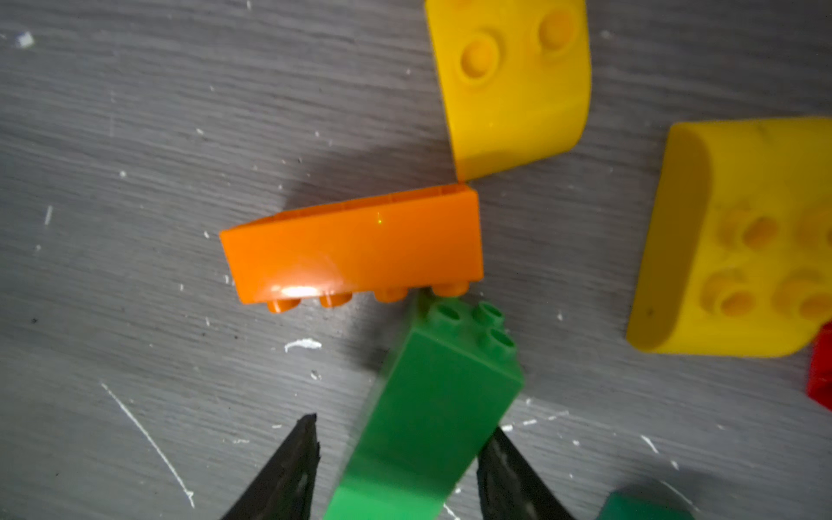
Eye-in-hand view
Operator: In the gripper's frame, what is the left/right and up/down move toward the green lego brick seen at (449, 387)? Report lengths in cm. Count right and up as positive.
Robot: (1.2, 2.7)
Operator: How far does the camera sit from the green lego brick seen at (449, 387)? Report lengths in cm.
Robot: 7.6
